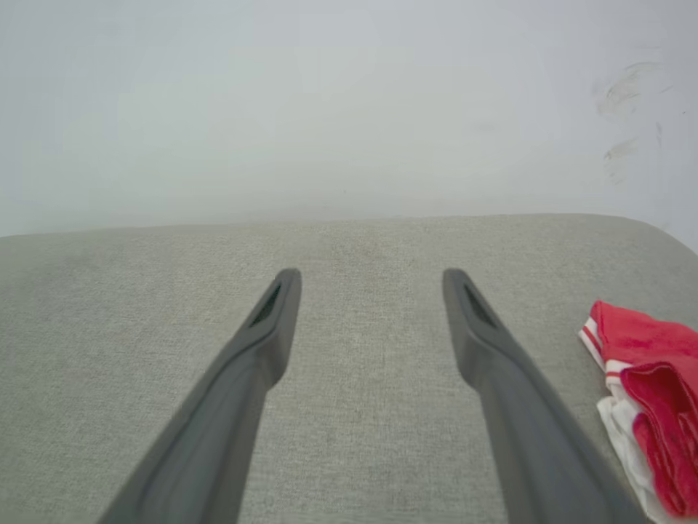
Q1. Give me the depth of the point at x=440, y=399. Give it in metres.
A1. ~0.228 metres

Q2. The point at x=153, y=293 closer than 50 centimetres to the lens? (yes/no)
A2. yes

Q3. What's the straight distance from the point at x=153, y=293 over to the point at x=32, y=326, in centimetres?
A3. ~10.9 centimetres

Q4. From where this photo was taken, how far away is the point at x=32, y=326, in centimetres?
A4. ~33.4 centimetres

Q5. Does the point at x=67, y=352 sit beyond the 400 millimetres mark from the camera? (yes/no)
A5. no

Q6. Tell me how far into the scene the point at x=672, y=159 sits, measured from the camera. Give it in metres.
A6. ~0.517 metres

